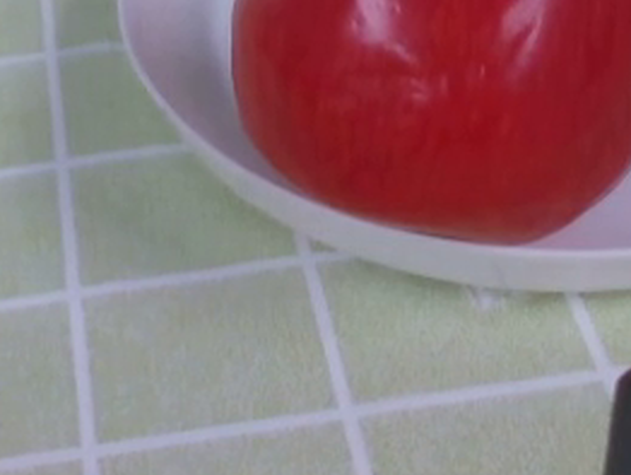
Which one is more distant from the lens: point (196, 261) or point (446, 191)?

Point (196, 261)

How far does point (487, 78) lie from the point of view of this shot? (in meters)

0.246 m

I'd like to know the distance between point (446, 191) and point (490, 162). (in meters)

0.010 m

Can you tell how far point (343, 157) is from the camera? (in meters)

0.259 m

